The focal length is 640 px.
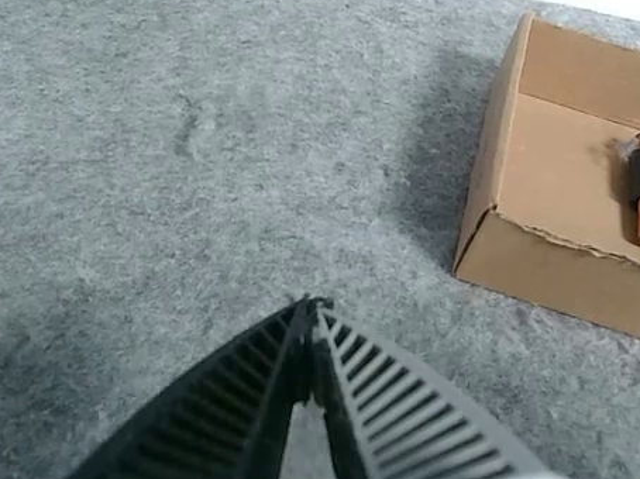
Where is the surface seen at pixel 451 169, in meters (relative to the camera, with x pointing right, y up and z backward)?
(0.066, 0.035, -0.313)

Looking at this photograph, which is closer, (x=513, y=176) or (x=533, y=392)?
(x=533, y=392)

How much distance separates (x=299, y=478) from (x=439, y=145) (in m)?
0.179

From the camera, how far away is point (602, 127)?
1.133 ft

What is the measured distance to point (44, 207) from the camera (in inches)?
10.59

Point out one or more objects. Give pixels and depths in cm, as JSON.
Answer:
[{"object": "cardboard box", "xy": [602, 286], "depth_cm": 25.0}]

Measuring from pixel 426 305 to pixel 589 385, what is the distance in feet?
0.234

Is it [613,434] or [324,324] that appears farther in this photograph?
[613,434]

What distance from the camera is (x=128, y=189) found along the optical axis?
28.0cm

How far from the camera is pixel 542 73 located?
0.346 meters

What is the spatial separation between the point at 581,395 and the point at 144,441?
0.204m

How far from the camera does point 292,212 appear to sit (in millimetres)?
283

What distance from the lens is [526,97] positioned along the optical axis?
1.154 feet

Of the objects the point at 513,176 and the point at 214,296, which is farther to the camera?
the point at 513,176

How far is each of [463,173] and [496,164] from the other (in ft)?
0.189

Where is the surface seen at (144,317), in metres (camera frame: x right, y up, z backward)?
(-0.066, -0.030, -0.246)

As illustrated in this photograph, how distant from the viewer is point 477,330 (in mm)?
260

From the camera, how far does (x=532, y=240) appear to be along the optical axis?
0.793 feet
